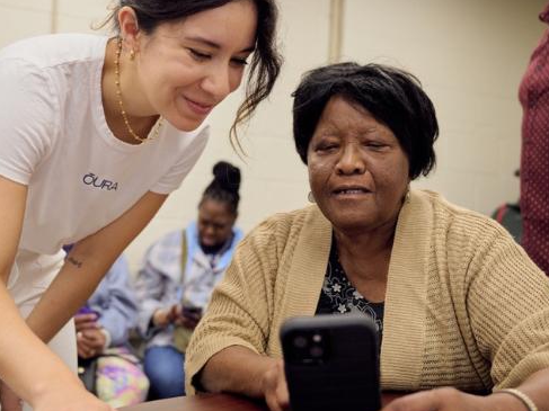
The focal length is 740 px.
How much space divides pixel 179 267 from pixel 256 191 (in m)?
0.66

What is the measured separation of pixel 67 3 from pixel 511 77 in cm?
248

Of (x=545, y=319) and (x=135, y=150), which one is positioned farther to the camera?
(x=135, y=150)

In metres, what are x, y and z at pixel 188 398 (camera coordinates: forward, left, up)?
(1.08, 0.13, -0.28)

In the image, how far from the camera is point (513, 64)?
4233 mm

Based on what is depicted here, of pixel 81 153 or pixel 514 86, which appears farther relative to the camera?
pixel 514 86

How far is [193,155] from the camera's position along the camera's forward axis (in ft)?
4.84

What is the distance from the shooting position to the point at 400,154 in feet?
4.55

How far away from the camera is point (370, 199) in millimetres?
1341

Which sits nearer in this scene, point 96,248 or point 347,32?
point 96,248

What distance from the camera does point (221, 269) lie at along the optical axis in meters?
3.20

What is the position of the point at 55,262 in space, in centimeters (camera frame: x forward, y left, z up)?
(156, 46, -12)

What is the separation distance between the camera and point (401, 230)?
132cm

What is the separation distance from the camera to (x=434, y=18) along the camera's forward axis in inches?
159

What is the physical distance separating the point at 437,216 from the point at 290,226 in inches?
11.2

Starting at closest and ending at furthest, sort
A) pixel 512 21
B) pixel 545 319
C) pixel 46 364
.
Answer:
pixel 46 364
pixel 545 319
pixel 512 21

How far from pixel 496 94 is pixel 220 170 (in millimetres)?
1866

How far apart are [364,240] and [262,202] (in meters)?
2.35

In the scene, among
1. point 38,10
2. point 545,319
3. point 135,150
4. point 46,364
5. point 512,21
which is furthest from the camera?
point 512,21

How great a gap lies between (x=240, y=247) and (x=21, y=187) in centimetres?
46

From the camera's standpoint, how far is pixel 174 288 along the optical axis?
3245 millimetres

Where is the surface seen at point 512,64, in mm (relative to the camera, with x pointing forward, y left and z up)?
(4225, -1364, 809)

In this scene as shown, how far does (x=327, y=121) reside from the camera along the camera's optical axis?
1.39 metres
